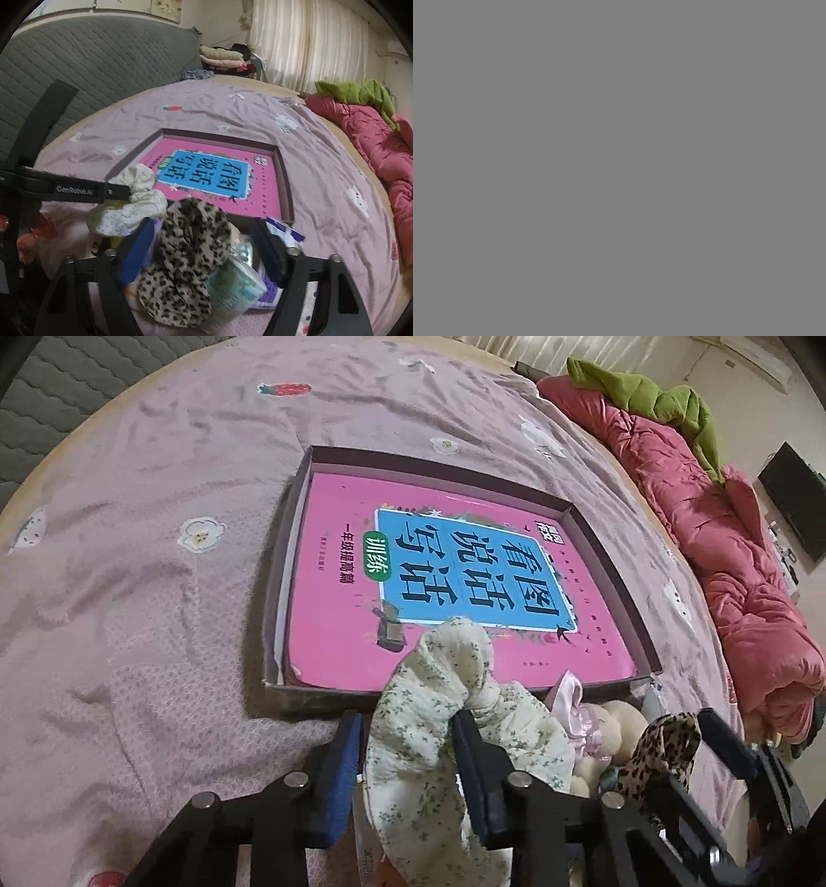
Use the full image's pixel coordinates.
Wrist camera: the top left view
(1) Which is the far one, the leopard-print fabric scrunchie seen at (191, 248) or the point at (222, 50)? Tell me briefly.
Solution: I'd go with the point at (222, 50).
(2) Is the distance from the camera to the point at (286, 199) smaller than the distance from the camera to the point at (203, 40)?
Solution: Yep
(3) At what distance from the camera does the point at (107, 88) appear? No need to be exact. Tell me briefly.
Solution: About 587 mm.
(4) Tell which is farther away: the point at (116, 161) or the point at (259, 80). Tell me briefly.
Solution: Probably the point at (259, 80).
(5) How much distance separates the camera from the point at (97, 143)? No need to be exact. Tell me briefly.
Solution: The camera is 358 mm from the point at (97, 143).
